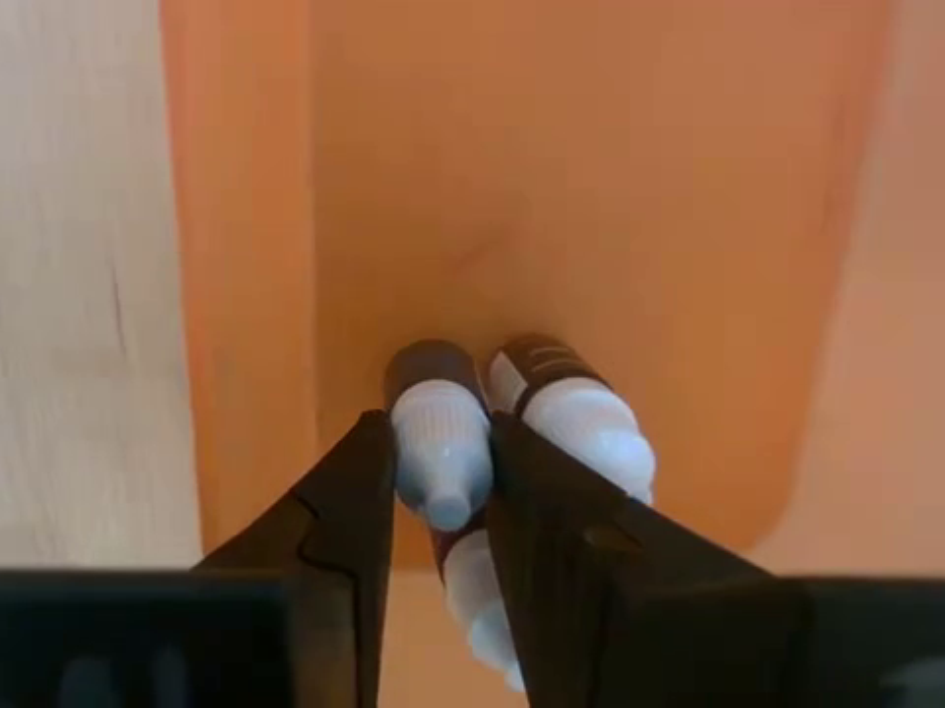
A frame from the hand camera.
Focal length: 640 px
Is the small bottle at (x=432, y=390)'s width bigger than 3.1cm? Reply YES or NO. NO
